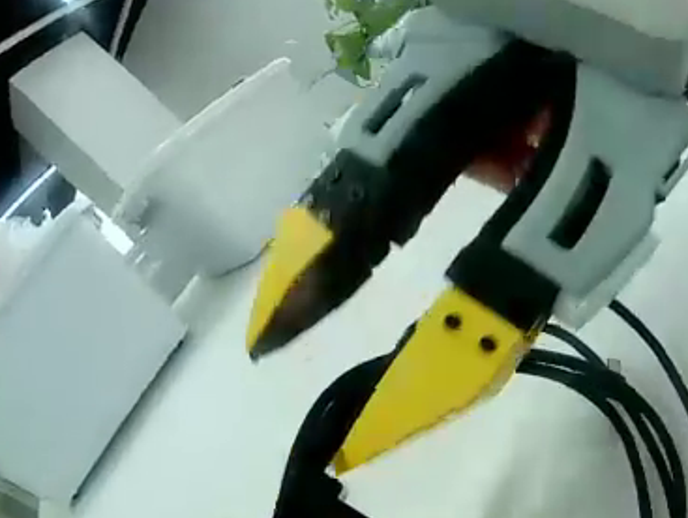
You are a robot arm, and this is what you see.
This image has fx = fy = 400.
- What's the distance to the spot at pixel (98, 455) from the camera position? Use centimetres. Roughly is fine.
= 44
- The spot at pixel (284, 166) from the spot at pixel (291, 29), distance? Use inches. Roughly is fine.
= 99
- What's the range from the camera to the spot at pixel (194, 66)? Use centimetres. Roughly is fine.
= 329
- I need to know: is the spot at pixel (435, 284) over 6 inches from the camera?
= Yes
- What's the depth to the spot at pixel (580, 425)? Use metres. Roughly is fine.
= 0.14
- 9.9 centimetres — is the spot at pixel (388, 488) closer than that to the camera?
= No
